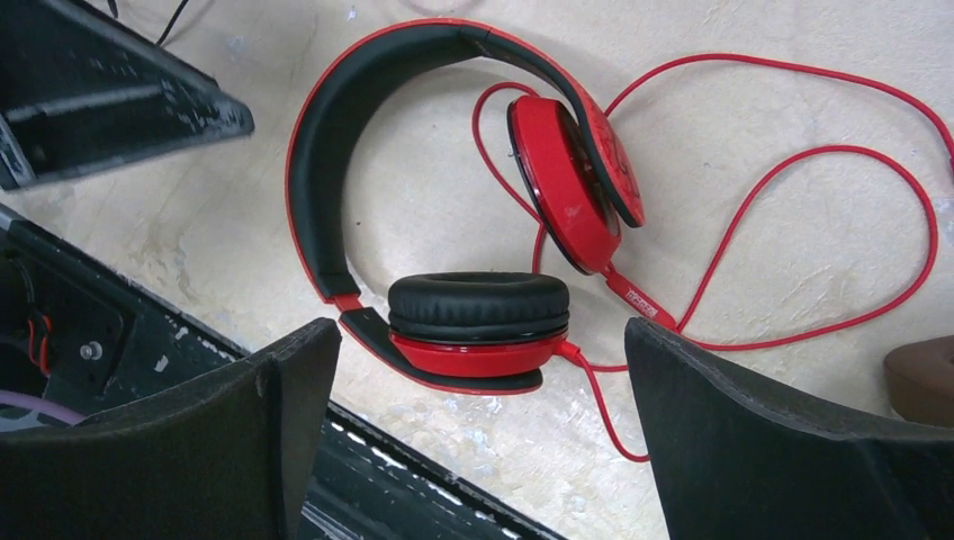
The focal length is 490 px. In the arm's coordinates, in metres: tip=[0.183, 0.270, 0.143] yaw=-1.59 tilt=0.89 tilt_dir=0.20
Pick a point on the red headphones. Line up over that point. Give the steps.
Red headphones: at (471, 336)
Going straight down, the gripper lands at: (514, 311)
Offset right in the image ≈ -0.017 m
Offset up in the image ≈ -0.010 m
Image right, in the arm's axes = (cos(yaw), sin(yaw)) = (cos(-1.59), sin(-1.59)) = (-0.019, -1.000)
Image up, in the arm's axes = (-sin(yaw), cos(yaw)) = (1.000, -0.019)
Move = offset right × image right + offset up × image up = -0.017 × (-0.019, -1.000) + (-0.010) × (1.000, -0.019) = (-0.010, 0.017) m
New position = tip + move = (0.183, 0.270) + (-0.010, 0.017) = (0.173, 0.287) m
Length of the move = √((-0.010)² + 0.017²) = 0.01972 m
Lined up before the move (within 0.02 m)? 0.01972 < 0.02, so yes
